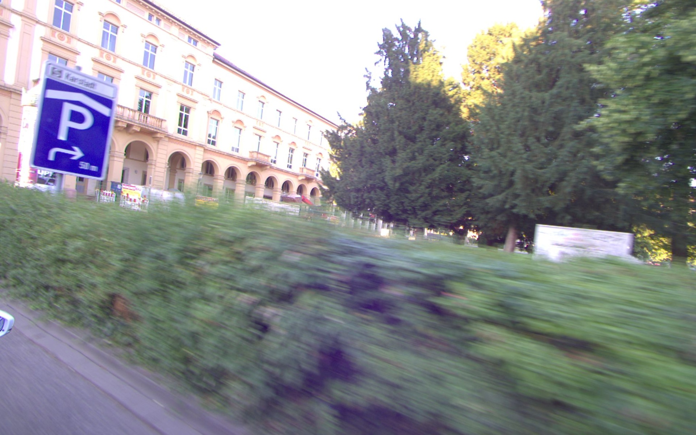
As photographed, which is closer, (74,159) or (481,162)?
(74,159)

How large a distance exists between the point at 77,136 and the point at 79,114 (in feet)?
1.17

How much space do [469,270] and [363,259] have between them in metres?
0.65

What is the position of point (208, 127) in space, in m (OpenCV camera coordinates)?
(-14.98, -10.29, 38.14)

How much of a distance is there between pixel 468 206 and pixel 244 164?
3057cm

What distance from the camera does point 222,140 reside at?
131 feet

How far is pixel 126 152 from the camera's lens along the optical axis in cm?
3468

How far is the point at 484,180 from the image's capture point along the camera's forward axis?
53.3ft

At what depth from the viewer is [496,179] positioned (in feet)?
52.4

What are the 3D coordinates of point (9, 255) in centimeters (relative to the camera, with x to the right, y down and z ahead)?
(-420, 34, 441)

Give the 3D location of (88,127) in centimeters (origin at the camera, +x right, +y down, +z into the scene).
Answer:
(-428, -157, 587)

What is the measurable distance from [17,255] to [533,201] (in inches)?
608

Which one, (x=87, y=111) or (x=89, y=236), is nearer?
(x=89, y=236)

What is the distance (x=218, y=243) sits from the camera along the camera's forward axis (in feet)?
8.79

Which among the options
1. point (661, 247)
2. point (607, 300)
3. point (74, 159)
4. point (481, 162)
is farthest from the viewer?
point (661, 247)

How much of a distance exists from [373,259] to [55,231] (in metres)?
3.65

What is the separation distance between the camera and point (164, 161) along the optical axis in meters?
33.6

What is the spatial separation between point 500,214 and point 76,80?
59.0 feet

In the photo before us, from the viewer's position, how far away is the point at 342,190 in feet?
63.9

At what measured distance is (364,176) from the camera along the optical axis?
18.5m

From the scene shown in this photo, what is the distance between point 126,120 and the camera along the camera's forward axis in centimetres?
2922

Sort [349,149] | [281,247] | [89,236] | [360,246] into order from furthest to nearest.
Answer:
1. [349,149]
2. [89,236]
3. [360,246]
4. [281,247]
